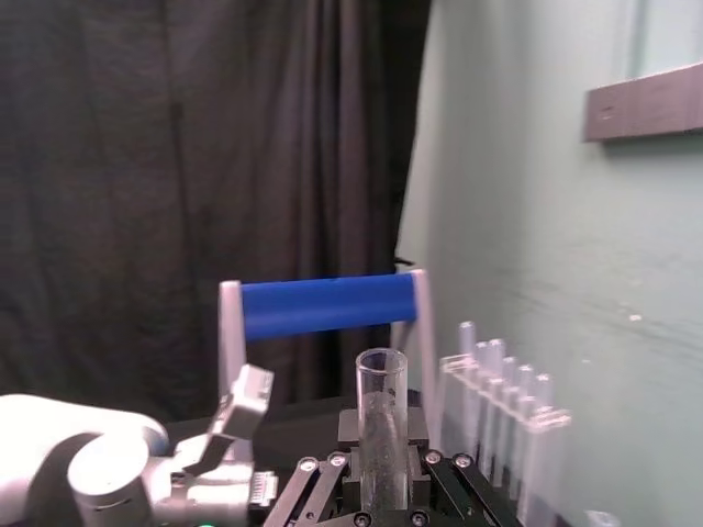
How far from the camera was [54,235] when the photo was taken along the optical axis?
1.11 m

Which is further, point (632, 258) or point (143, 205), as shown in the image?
point (143, 205)

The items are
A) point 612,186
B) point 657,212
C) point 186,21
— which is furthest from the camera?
point 186,21

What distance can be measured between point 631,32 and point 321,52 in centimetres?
62.9

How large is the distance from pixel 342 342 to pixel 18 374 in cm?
89.6

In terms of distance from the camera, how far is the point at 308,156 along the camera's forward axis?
106.4 centimetres

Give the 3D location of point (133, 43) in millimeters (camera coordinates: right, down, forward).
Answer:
(-552, -566, 1065)

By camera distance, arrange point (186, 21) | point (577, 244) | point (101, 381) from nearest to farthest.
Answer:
point (577, 244) < point (186, 21) < point (101, 381)

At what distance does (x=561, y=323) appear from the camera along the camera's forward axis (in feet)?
2.90

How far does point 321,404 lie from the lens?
0.82 m

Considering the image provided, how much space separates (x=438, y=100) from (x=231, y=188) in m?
0.65

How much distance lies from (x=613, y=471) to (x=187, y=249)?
1.09m

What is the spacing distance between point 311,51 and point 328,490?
1.07 meters

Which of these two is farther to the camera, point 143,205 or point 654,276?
point 143,205

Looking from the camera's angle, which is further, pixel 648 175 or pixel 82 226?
pixel 82 226

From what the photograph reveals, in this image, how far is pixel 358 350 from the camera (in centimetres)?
99.0

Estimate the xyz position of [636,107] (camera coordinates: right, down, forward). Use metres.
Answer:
(0.437, -0.254, 0.666)

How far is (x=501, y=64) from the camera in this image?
1.02 meters

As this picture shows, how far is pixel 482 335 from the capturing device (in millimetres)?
1125

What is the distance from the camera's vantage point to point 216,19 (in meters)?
1.08

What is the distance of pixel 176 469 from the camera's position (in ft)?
1.19

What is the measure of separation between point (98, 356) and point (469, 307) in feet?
3.38

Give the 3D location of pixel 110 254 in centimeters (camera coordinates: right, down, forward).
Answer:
(-65.3, -4.4, 114.4)
